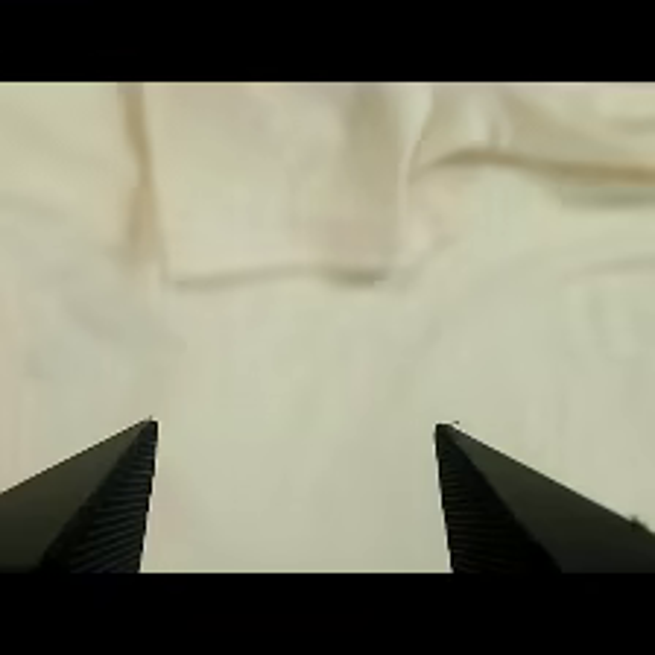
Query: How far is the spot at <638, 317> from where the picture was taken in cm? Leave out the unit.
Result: 42.6
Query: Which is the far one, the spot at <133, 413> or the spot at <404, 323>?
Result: spot at <404, 323>
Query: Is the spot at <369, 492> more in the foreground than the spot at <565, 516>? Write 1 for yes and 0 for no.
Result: 0
